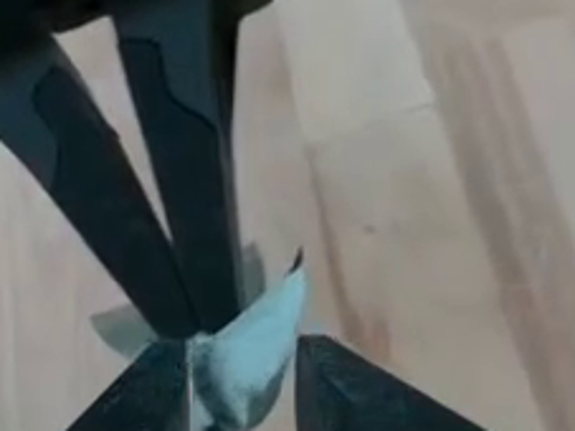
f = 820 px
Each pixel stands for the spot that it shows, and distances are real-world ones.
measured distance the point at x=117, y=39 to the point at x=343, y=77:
19.4 cm
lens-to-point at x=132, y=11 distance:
12.7 cm
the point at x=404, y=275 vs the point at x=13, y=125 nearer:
the point at x=13, y=125
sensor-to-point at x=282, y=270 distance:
27.8 cm
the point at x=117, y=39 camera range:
12.7 cm
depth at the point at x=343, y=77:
31.3 cm
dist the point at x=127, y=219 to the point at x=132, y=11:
3.3 cm
